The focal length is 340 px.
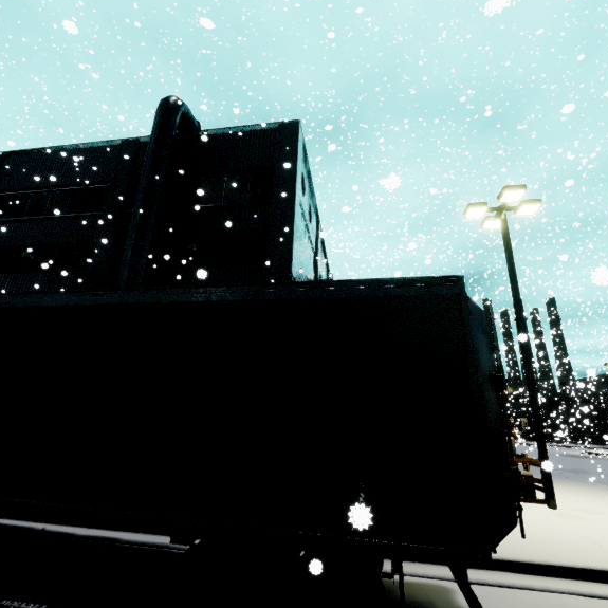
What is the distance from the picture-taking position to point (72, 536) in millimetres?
6422

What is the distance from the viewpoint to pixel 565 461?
90.0 feet

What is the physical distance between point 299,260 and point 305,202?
12.7ft

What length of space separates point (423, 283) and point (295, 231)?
1044 centimetres

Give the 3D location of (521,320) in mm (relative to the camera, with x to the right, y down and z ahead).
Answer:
(7127, 528, 11166)

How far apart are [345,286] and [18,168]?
849 inches

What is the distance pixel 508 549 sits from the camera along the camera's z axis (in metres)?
6.12

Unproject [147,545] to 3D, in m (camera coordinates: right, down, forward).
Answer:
(-2.89, 4.43, 6.17)

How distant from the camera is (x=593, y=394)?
79623 mm

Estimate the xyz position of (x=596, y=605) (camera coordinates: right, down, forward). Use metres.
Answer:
(4.17, 4.28, 4.83)

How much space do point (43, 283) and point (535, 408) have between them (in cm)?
1954

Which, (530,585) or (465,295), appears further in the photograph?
(530,585)

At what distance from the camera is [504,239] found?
39.9ft

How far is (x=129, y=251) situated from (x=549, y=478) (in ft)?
50.2

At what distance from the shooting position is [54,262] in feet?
49.8

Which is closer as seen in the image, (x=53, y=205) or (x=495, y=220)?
(x=495, y=220)

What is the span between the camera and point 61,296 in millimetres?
5006

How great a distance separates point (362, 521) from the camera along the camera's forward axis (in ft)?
8.53

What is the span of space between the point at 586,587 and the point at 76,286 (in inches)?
700

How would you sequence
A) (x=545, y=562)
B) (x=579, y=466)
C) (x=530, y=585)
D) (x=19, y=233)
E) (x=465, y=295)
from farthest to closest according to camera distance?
(x=579, y=466)
(x=19, y=233)
(x=545, y=562)
(x=530, y=585)
(x=465, y=295)

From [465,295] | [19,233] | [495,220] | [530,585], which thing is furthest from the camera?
[19,233]

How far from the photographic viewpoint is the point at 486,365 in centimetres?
423
